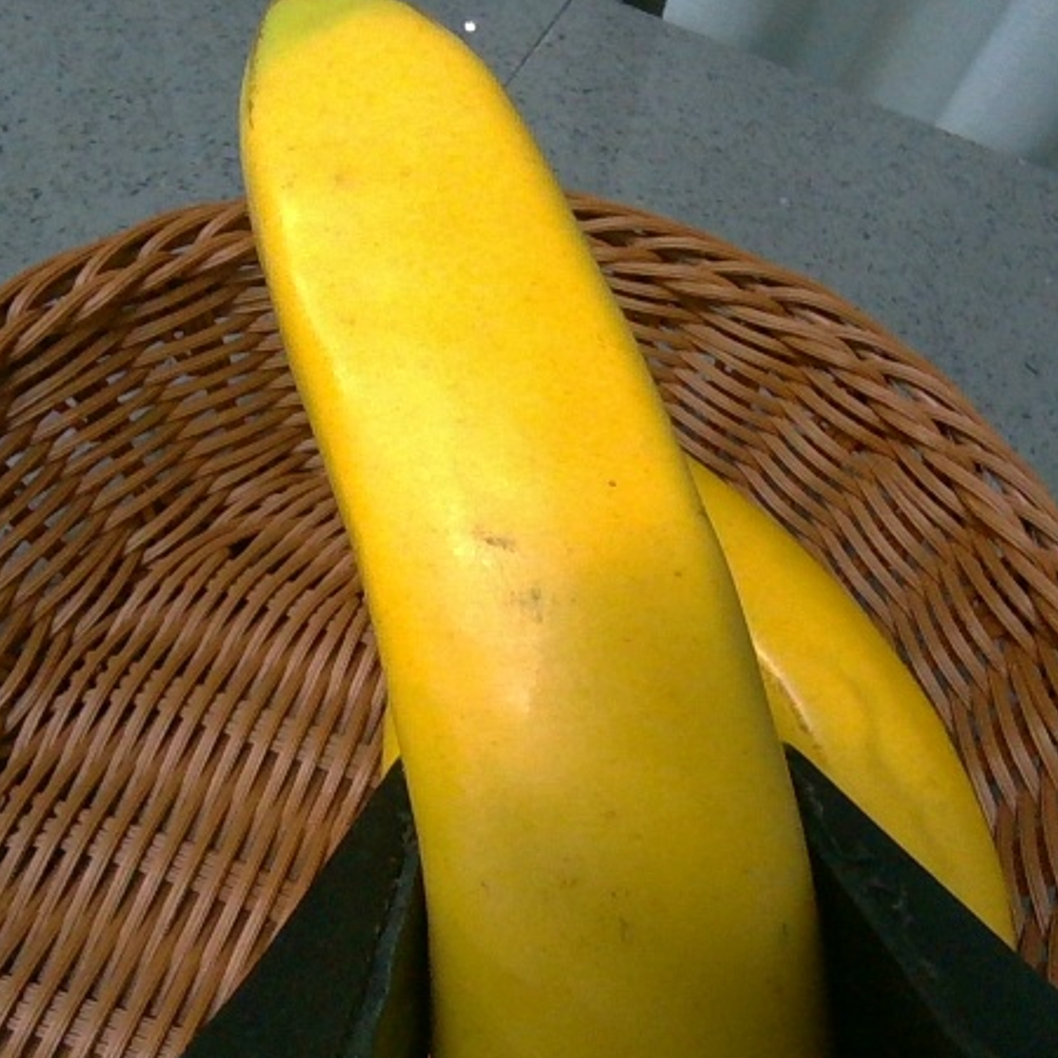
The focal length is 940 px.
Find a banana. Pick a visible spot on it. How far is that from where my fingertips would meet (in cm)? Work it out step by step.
Where the fingertips would meet: pixel (559, 769), depth: about 10.0 cm
Banana: pixel (509, 574), depth: about 7.6 cm
Ahead = object depth - fingertip depth = 7.6 - 10.0 = -2.4 cm
Right of the fingertips: about -0.6 cm
Down from the fingertips: about -2.1 cm
Total distance = sqrt(ahead^2 + right^2 + down^2) = sqrt((-2.4)^2 + (-0.6)^2 + (-2.1)^2) = 3.2 cm
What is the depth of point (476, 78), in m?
0.10
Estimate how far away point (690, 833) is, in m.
0.07
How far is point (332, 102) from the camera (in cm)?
9.3
